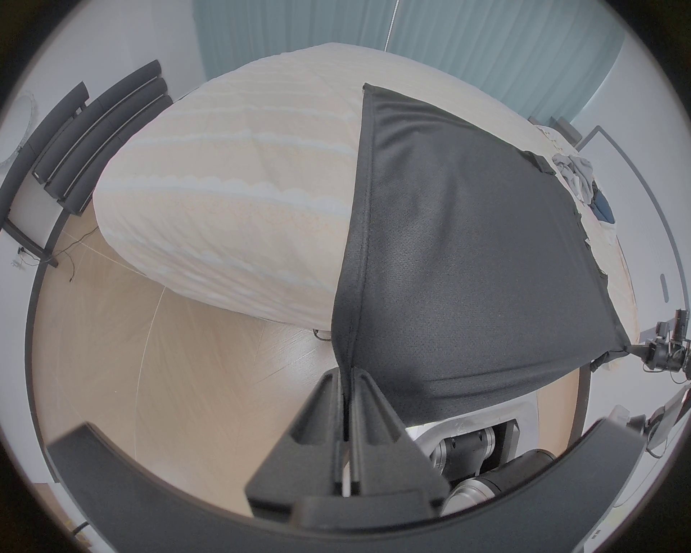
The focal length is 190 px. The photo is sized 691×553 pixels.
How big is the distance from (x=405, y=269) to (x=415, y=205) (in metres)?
0.06

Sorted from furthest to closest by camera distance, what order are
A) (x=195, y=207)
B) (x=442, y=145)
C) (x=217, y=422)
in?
(x=217, y=422) > (x=442, y=145) > (x=195, y=207)

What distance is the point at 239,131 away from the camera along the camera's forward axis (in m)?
0.16

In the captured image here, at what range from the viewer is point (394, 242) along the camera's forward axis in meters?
0.14

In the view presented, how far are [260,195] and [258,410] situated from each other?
0.54 m

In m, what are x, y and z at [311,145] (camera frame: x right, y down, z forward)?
(-0.034, -0.134, 0.165)

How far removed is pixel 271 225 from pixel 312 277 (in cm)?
5.6

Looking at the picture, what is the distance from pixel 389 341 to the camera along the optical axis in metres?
0.13

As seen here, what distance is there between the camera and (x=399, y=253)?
0.14 meters

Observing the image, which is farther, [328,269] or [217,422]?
[217,422]

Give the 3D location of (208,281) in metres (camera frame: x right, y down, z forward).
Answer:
(-0.178, 0.006, 0.211)

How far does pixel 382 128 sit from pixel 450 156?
9.4 centimetres

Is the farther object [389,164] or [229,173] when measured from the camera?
[389,164]

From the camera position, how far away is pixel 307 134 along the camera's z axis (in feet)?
0.56

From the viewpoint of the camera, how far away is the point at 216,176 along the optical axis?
0.14 meters

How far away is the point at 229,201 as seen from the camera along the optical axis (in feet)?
0.45

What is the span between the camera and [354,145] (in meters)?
0.17

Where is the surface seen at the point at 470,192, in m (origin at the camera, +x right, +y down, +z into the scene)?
(0.145, -0.098, 0.179)

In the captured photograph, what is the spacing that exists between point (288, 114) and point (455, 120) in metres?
0.27

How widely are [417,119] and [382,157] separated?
0.14 m

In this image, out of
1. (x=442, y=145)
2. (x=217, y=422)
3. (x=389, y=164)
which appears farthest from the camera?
(x=217, y=422)

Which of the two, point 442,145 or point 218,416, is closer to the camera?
point 442,145

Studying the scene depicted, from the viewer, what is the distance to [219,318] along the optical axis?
481 mm
